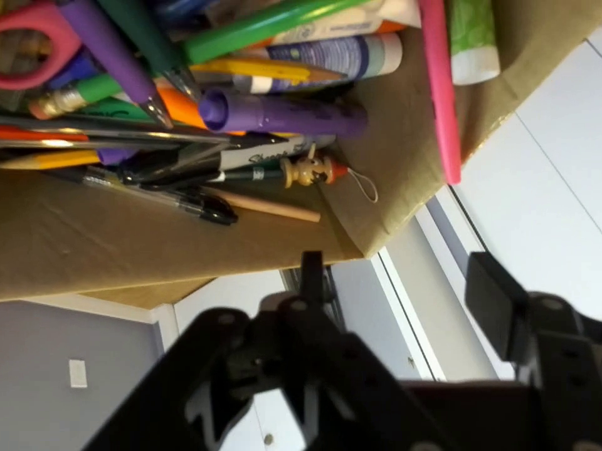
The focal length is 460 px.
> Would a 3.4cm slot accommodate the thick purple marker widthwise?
Yes.
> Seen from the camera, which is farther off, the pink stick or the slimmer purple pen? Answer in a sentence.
The pink stick is the more distant one.
